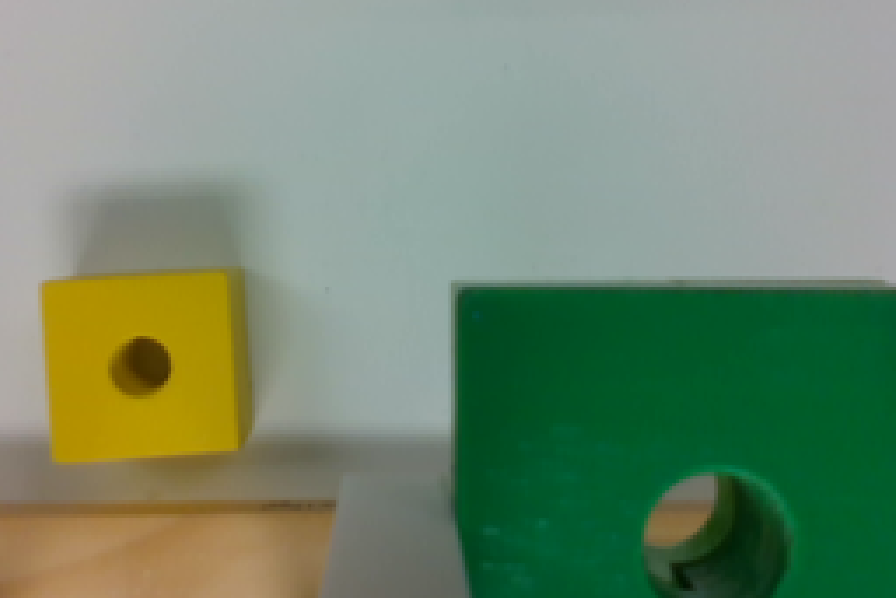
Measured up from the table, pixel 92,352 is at 1.1 inches.
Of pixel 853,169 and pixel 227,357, pixel 227,357 is higher.
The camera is 12.7 inches above the table.
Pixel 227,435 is 1.1 inches above the table.
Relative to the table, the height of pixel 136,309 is 1.1 inches.
